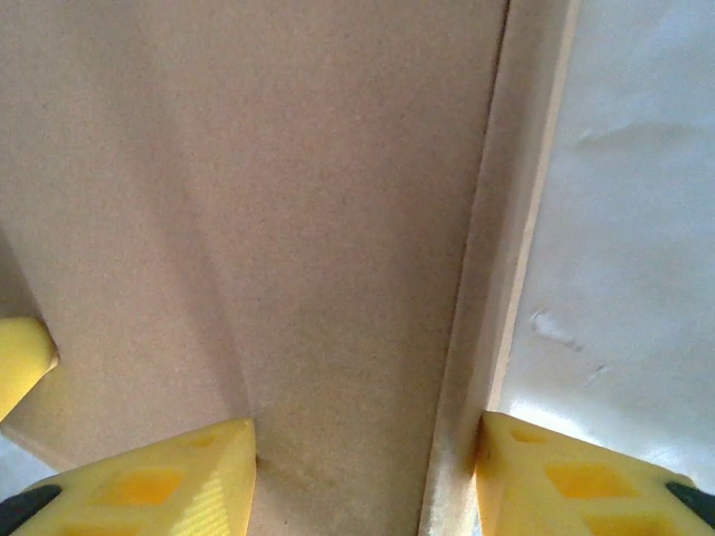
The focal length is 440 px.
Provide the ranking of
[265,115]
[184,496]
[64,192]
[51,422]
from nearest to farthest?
[184,496]
[265,115]
[64,192]
[51,422]

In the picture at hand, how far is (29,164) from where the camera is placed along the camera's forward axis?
0.120m

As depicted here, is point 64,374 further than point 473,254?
Yes

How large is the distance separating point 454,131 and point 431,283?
24 millimetres

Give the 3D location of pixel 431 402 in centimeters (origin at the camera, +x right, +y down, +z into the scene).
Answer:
(1.3, 2.3, 7.7)

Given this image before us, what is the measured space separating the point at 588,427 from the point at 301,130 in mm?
97

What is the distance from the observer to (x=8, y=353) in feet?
0.367

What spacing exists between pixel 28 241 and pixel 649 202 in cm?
16.0

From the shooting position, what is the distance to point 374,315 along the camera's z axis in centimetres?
7.8

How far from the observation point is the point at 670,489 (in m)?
0.062

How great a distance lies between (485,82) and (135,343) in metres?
0.098

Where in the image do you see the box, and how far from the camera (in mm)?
(280, 201), 83 mm

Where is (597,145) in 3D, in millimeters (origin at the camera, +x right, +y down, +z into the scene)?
(54, -28, 97)

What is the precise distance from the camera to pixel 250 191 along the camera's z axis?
86 millimetres

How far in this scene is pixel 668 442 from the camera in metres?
0.101

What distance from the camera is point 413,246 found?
73 millimetres

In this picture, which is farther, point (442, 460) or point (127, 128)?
point (127, 128)

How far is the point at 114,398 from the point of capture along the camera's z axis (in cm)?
11.6
